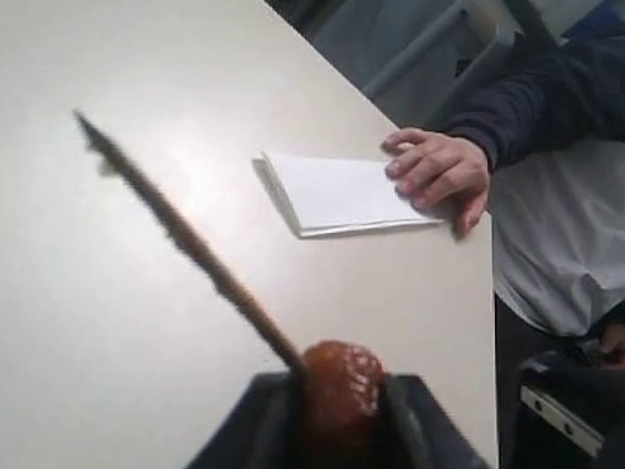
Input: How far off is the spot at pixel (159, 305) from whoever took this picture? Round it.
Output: roughly 42 centimetres
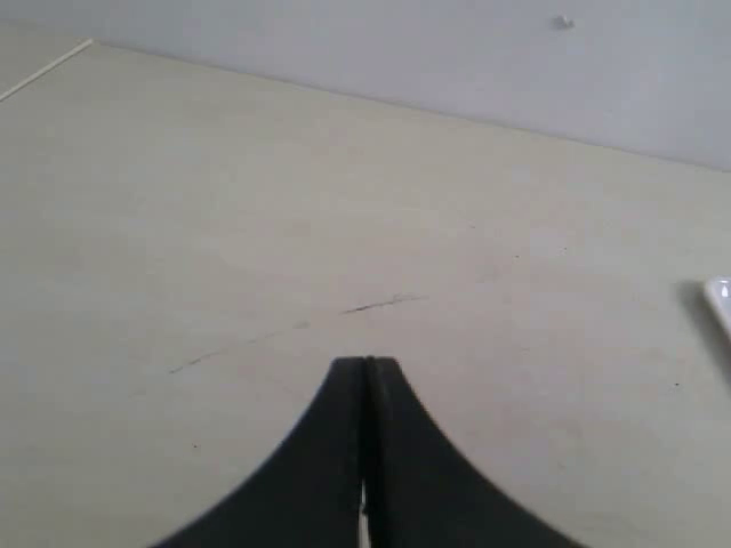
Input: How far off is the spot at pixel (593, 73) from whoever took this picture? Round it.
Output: roughly 62 centimetres
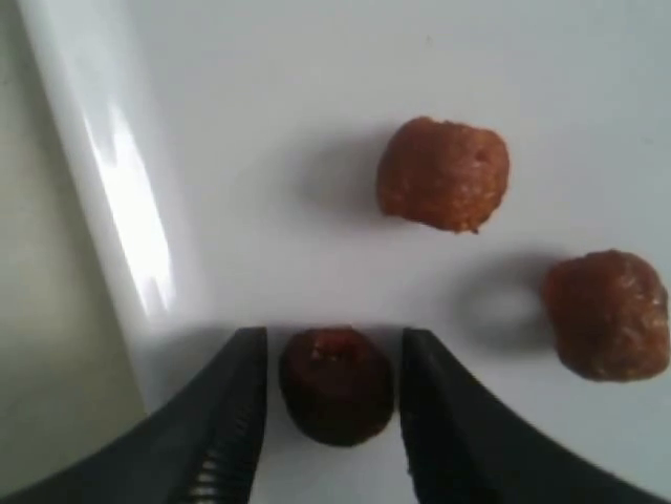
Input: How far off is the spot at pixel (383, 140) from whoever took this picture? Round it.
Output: roughly 11 centimetres
